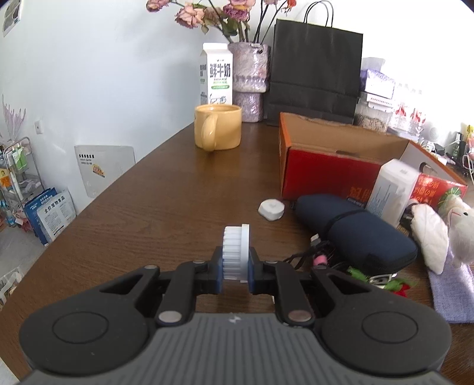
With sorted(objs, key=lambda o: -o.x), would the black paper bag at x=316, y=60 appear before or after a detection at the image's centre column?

before

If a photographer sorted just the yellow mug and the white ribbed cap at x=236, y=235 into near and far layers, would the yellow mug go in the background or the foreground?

the background

